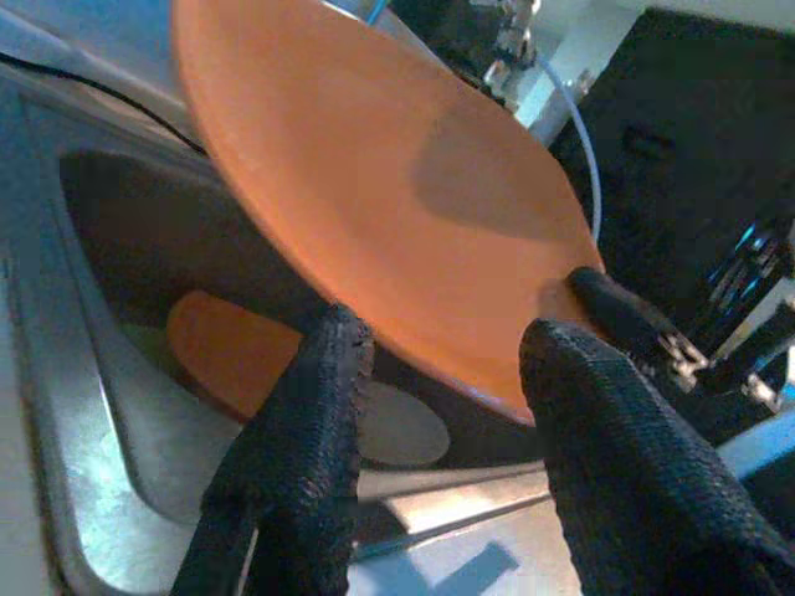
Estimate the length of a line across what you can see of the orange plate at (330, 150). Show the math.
True size ≈ 20.8 cm
Edges: (175, 44), (580, 321)
Size in the image = √((580 - 175)² + (321 - 44)²) = 491 px
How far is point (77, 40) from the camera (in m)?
0.433
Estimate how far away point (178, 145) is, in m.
0.498
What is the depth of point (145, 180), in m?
0.432
